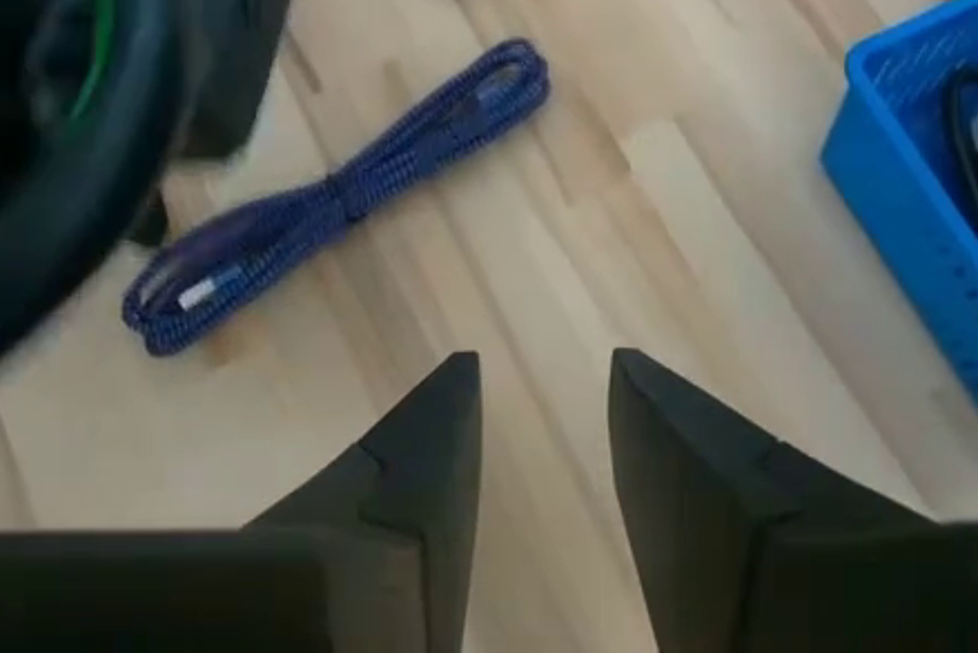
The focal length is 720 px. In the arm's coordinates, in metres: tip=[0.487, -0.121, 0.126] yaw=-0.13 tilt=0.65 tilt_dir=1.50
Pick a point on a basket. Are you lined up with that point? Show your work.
Basket: pixel (921, 197)
Going straight down, the gripper lands at: (533, 427)
Error right in the picture ≈ 0.108 m
Error up in the picture ≈ 0.059 m
Picture right, in the arm's axes = (cos(yaw), sin(yaw)) = (cos(-0.13), sin(-0.13)) = (0.992, -0.130)
Picture up, in the arm's axes = (-sin(yaw), cos(yaw)) = (0.130, 0.992)
Move = error right × picture right + error up × picture up = 0.108 × (0.992, -0.130) + 0.059 × (0.130, 0.992) = (0.115, 0.044) m
Goal = tip + move = (0.487, -0.121) + (0.115, 0.044) = (0.602, -0.077) m
Distance to move = √(0.115² + 0.044²) = 0.123 m
Lined up (within 0.02 m)? 0.123 ≥ 0.02, so no
